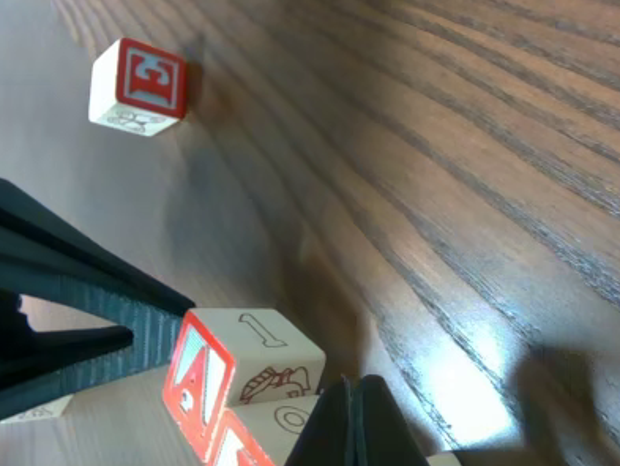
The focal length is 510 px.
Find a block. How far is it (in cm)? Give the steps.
Pixel: (138, 73)
Edges: (92, 75), (185, 100)
Size in pixels = sqrt((185 - 92)^2 + (100 - 75)^2) = 96 px
Actual size: about 4.2 cm
Depth = focal length * actual size / size in pixels = 510 * 4.2 / 96 = 22.3 cm
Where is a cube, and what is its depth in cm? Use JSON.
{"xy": [261, 427], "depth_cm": 11.9}
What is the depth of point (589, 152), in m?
0.100
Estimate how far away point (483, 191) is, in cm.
11.5
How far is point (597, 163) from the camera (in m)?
0.098
